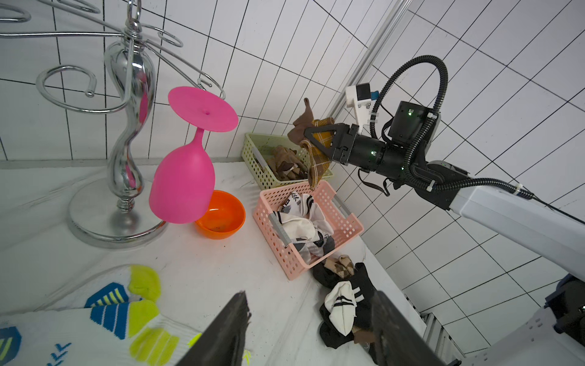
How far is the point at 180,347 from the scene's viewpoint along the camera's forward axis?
30.5 cm

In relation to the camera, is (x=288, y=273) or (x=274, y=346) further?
(x=288, y=273)

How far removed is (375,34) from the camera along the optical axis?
0.69 m

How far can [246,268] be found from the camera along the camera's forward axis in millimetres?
448

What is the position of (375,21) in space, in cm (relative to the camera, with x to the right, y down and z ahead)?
(22.9, -48.2, 64.9)

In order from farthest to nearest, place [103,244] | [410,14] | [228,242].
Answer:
1. [410,14]
2. [228,242]
3. [103,244]

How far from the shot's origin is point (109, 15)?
328mm

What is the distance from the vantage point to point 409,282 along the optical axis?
71.2 centimetres

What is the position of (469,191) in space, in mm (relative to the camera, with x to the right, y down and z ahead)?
(246, 10, 303)

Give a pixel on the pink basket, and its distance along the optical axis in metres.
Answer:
(285, 253), 0.474 metres

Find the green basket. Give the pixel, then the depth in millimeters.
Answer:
[253,155], 646 millimeters

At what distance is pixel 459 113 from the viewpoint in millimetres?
581

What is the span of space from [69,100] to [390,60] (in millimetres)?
825

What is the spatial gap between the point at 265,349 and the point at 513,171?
688 mm

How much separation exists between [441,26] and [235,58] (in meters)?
0.59

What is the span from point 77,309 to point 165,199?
173 mm

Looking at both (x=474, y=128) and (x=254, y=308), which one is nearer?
(x=254, y=308)

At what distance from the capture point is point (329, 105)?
818mm

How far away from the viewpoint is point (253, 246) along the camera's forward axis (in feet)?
1.62
